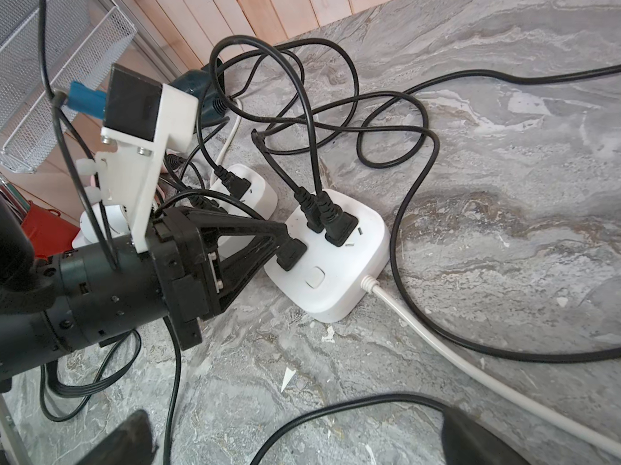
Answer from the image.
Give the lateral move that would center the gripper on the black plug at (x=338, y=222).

About 30 mm to the right.

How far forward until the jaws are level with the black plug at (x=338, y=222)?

Close to 167 mm.

